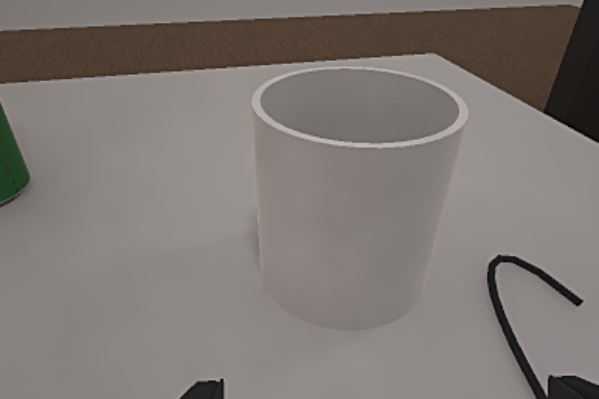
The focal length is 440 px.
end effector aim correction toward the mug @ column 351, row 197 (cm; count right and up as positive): [-1, 5]
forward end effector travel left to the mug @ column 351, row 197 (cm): 2
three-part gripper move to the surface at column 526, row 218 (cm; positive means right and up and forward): [10, 4, 12]
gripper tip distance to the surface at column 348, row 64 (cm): 41
